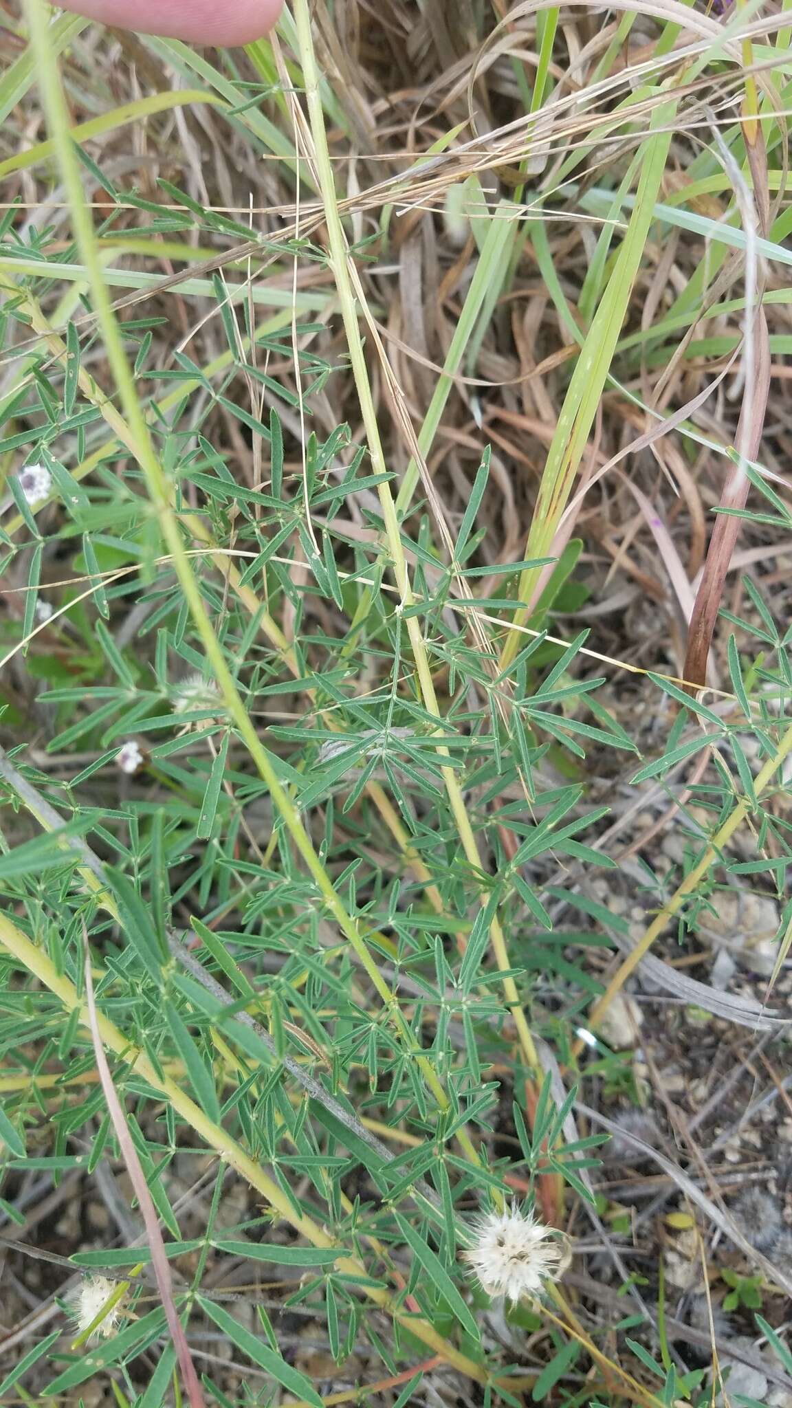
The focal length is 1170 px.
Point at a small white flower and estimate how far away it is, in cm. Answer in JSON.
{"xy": [513, 1253], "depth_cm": 17.9}
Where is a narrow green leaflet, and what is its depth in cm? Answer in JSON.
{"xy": [438, 1276], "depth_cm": 17.2}
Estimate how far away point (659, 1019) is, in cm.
25.6
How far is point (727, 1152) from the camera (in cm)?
24.1
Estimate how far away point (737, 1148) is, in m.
0.24
